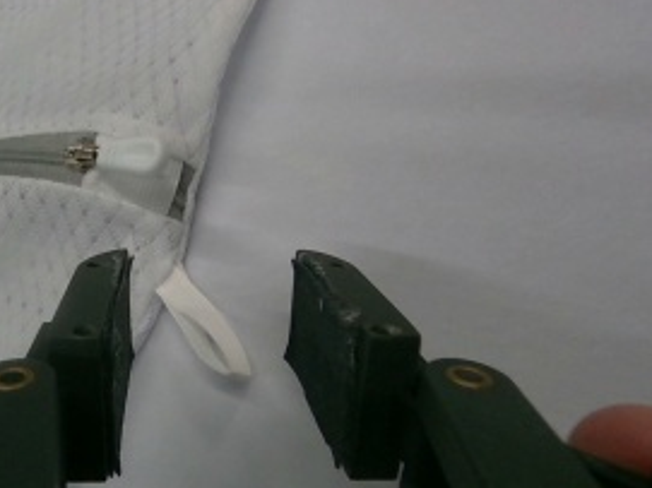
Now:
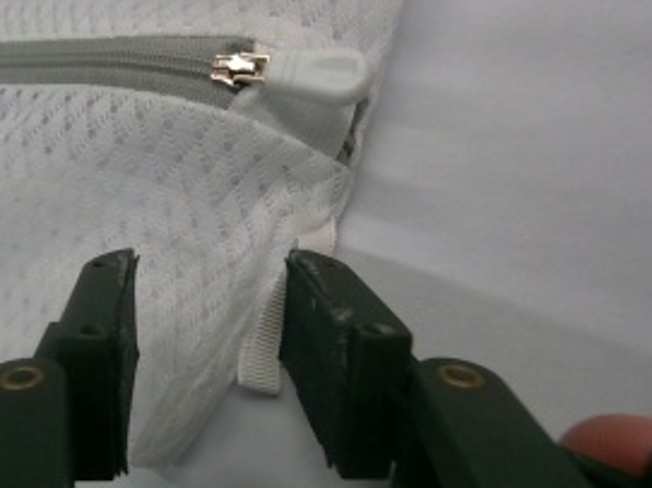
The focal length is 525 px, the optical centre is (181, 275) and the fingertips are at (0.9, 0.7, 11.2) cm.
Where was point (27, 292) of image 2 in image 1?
out of view
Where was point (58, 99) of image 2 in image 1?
out of view
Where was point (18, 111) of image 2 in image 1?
out of view
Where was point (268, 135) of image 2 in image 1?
[110, 202]
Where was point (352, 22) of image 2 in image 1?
[172, 112]
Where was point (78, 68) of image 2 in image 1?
out of view
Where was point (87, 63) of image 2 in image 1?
out of view
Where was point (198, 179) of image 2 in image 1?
[67, 240]
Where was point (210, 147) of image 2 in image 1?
[72, 215]
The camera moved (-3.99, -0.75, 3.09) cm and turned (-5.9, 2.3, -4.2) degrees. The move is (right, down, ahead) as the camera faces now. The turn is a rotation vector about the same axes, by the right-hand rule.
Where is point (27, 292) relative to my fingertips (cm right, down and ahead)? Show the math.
In image 1: out of view, so can't triangulate
Estimated depth ~ 13.5 cm
Right of the camera = (x - centre x) * depth / focal length = (27 - 181) * 13.5 / 525 = -4.0 cm
Down from the camera = (y - centre y) * depth / focal length = (292 - 275) * 13.5 / 525 = 0.4 cm
Offset = (right, down, depth) - fingertips = (-4.0, 0.4, 13.5) - (0.9, 0.7, 11.2) = (-4.9, -0.3, 2.3) cm
Would the fingertips close on that exact spot? no
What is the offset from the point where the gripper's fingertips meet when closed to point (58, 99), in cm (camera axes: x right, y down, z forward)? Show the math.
In image 1: out of view, so can't triangulate
Estimated depth ~ 14.3 cm
Right of the camera = (x - centre x) * depth / focal length = (58 - 181) * 14.3 / 525 = -3.4 cm
Down from the camera = (y - centre y) * depth / focal length = (99 - 275) * 14.3 / 525 = -4.8 cm
Offset = (right, down, depth) - fingertips = (-3.4, -4.8, 14.3) - (0.9, 0.7, 11.2) = (-4.3, -5.5, 3.1) cm
Would the fingertips close on that exact spot? no
